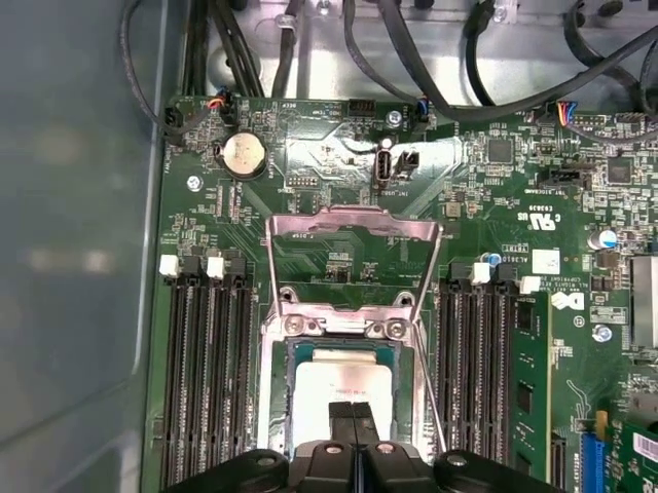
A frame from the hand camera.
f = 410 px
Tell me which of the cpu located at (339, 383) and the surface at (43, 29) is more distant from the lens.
My answer is the cpu located at (339, 383).
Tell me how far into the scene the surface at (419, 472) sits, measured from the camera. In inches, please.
Somewhere near 4 in.
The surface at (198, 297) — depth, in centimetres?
Estimated at 19 cm.
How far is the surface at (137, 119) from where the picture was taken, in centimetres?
Looks like 17 cm.
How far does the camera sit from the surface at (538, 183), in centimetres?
Looks like 19 cm.
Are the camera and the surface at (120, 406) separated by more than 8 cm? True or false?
true
